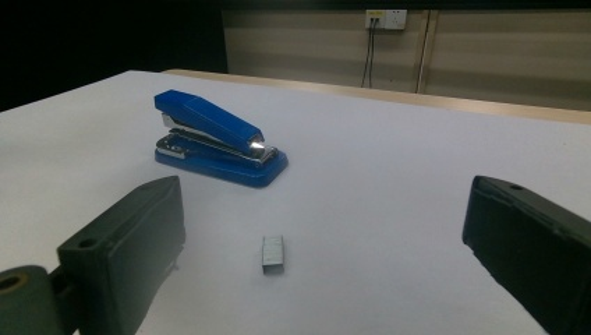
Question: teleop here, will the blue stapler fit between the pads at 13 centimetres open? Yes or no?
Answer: Yes

